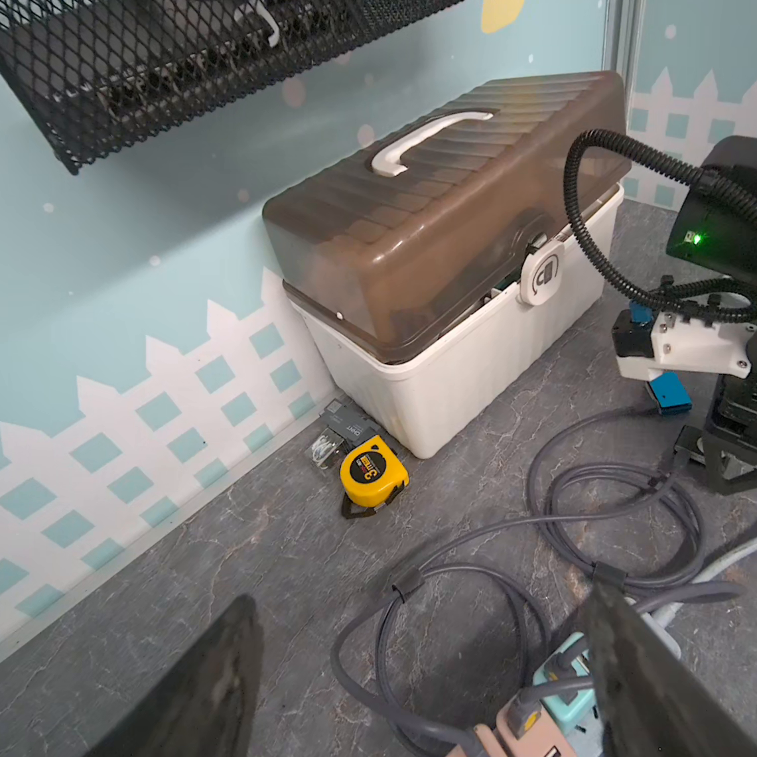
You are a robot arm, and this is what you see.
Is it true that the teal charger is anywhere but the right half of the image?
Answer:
no
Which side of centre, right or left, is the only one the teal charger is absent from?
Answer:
left
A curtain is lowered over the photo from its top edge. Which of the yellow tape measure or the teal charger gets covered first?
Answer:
the yellow tape measure
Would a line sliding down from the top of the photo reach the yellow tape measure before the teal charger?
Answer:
yes
